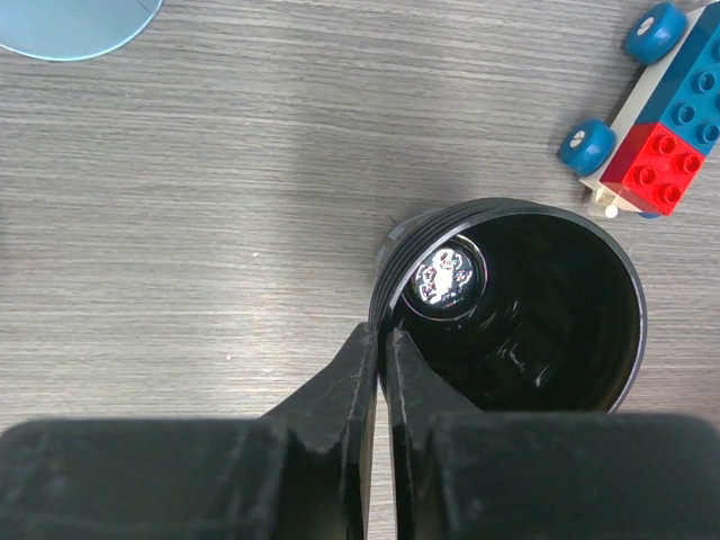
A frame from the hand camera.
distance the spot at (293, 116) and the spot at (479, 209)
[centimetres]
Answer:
12.5
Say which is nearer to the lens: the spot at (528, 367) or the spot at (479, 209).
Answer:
spot at (479, 209)
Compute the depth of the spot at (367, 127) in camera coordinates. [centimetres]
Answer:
24.5
